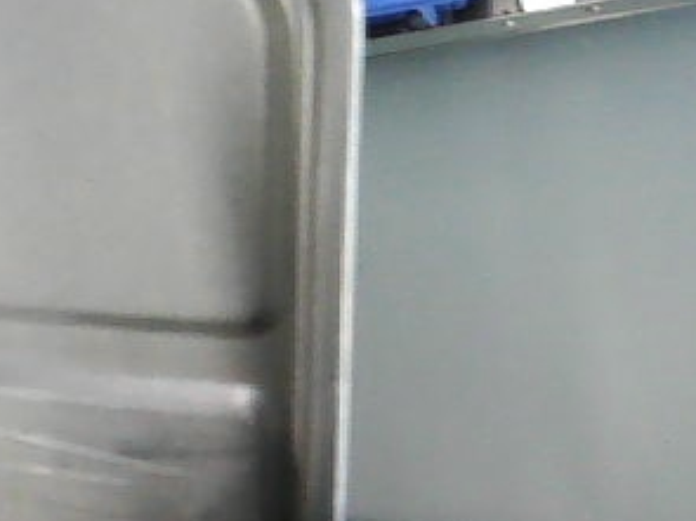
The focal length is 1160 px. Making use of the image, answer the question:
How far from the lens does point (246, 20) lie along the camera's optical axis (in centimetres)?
11.6

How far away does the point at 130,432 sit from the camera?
0.409 ft

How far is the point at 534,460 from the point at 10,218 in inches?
37.89

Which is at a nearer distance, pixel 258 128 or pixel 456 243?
pixel 258 128

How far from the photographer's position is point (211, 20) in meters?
0.115

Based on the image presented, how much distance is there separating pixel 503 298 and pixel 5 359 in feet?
2.988

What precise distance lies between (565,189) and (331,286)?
89.2 centimetres

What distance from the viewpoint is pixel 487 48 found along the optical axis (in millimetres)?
1021

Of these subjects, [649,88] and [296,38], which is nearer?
[296,38]

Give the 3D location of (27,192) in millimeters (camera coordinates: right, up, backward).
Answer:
(-33, 7, -118)

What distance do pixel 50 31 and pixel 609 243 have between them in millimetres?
898

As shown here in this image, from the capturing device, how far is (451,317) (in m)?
1.050

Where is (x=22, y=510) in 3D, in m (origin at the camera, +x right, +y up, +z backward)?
(-0.036, -0.028, -0.128)

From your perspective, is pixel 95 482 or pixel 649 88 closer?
pixel 95 482

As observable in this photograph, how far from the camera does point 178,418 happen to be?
12.4 cm

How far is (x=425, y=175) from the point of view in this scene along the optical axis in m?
1.053

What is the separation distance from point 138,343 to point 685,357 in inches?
34.65

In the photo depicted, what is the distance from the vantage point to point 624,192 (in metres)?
0.969

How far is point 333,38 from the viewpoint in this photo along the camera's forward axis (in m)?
0.115

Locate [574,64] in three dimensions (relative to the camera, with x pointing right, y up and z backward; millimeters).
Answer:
(192, 166, -1004)

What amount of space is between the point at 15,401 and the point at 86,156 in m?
0.029
